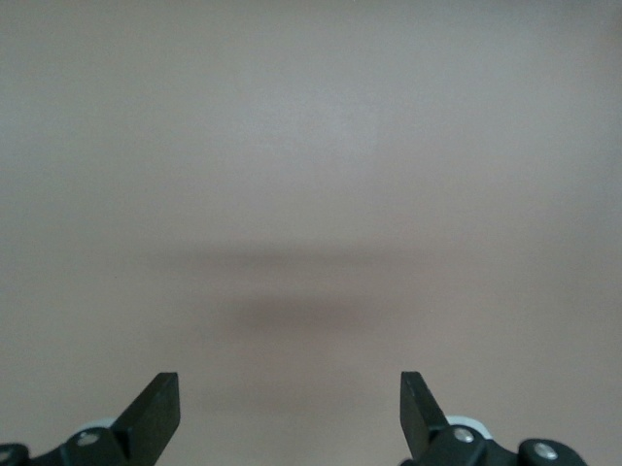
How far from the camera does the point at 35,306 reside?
1.784 feet

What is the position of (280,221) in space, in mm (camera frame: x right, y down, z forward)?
(-48, -22, 539)

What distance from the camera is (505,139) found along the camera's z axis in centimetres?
53.2

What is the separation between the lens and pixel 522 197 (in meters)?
0.55

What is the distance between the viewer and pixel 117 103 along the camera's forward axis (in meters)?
0.51

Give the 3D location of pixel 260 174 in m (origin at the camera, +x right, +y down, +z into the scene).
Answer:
(-0.074, -0.088, 0.528)

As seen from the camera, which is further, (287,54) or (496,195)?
(496,195)

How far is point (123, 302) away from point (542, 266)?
24.56 inches

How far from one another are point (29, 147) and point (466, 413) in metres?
0.75

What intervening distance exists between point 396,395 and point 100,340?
454mm

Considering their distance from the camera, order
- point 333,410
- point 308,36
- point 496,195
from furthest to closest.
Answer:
point 333,410, point 496,195, point 308,36

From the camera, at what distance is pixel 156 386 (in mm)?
136

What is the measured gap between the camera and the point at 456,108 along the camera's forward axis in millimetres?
524

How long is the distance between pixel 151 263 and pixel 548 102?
61.1 cm

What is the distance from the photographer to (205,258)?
0.54 meters

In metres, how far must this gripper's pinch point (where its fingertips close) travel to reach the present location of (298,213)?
0.39

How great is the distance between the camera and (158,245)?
1.764ft

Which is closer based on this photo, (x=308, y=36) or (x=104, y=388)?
(x=308, y=36)

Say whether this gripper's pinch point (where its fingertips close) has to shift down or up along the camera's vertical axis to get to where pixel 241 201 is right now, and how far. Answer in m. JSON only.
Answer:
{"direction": "up", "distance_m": 0.113}

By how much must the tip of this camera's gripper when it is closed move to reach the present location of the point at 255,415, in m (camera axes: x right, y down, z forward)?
(-0.081, 0.213, 0.415)

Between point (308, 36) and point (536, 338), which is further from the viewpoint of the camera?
point (536, 338)

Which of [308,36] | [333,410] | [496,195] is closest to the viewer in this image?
[308,36]

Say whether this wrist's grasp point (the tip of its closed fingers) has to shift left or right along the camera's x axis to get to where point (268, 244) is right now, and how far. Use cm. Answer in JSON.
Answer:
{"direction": "left", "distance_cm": 5.5}

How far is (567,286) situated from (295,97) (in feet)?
1.61

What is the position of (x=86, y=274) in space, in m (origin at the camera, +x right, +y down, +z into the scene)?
(-0.329, 0.054, 0.540)

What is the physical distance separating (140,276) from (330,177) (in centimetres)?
30.9

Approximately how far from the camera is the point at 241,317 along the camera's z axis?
1.826 feet
